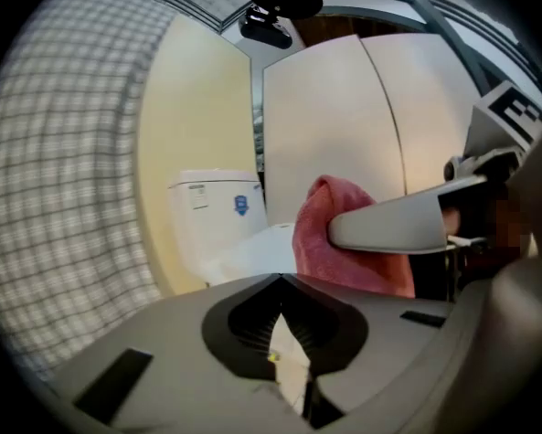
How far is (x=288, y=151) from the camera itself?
0.80 meters

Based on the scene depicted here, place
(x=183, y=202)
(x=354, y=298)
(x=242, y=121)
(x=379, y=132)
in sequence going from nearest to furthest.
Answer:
(x=354, y=298) → (x=183, y=202) → (x=379, y=132) → (x=242, y=121)

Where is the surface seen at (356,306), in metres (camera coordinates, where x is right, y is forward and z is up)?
(0.044, 0.058, -0.047)

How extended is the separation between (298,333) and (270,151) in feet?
3.06

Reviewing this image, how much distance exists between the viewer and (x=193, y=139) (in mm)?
542

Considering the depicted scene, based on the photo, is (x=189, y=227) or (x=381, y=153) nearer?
(x=189, y=227)

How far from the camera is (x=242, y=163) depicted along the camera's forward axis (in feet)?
2.51

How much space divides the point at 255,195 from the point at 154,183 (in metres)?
0.41

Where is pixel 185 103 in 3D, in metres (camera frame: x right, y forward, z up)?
(-0.414, 0.483, 0.541)

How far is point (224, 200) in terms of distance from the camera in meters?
0.41

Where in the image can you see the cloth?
(315,243)

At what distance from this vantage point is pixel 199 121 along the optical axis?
1.811 feet

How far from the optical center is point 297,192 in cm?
79.9

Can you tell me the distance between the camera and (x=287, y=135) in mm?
786

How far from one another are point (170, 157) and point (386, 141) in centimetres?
99.2

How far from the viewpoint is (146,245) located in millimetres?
428

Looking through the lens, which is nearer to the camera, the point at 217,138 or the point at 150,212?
the point at 150,212

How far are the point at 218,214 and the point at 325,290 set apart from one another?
0.37m
